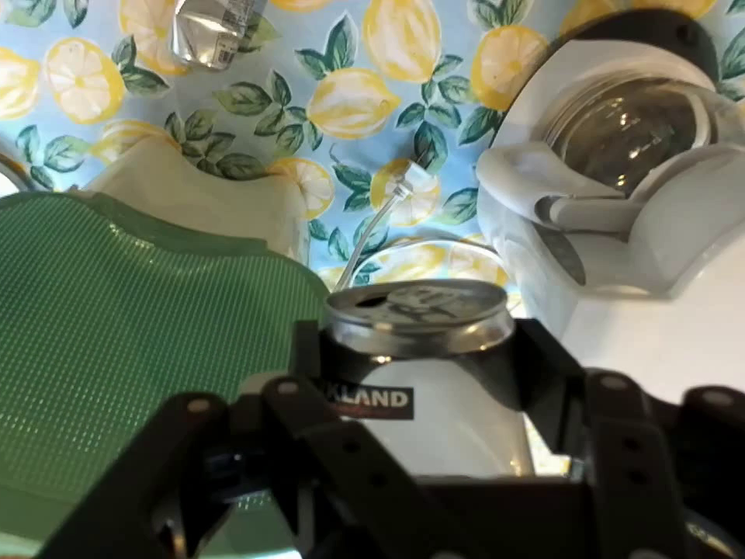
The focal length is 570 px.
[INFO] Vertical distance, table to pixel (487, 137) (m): 0.000
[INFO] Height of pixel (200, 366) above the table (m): 0.347
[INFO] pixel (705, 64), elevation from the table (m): 0.032
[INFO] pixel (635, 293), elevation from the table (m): 0.297
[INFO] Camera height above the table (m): 0.562
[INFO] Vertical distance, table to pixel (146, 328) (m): 0.332
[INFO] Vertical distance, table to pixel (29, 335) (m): 0.353
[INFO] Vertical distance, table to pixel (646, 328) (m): 0.304
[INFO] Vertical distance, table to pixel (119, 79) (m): 0.000
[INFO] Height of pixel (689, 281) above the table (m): 0.302
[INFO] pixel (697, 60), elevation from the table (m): 0.039
